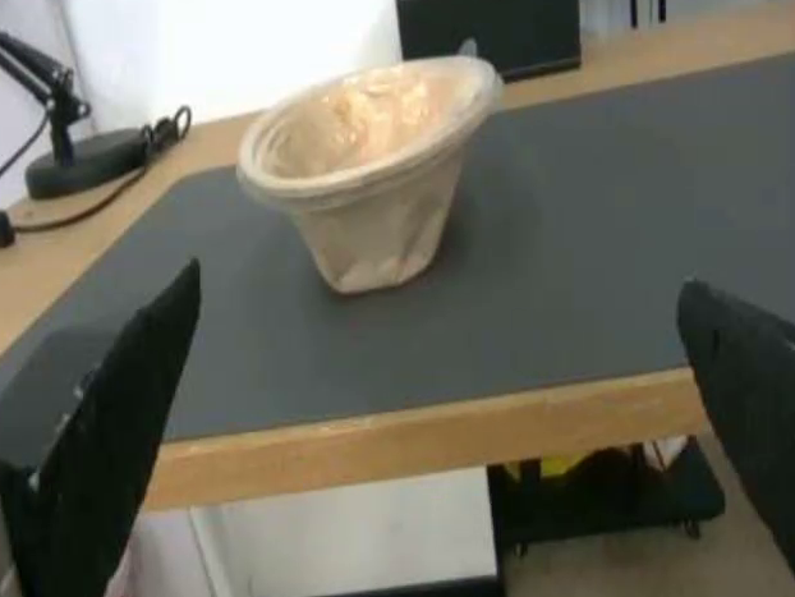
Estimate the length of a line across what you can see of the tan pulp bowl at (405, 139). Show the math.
True size ~ 14.0 cm
Opposite edges: (298, 230), (492, 67)
Apparent size = sqrt((492 - 298)**2 + (230 - 67)**2) = 253 px
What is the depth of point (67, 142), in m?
0.749
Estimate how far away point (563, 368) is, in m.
0.269
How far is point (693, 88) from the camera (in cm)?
53.2
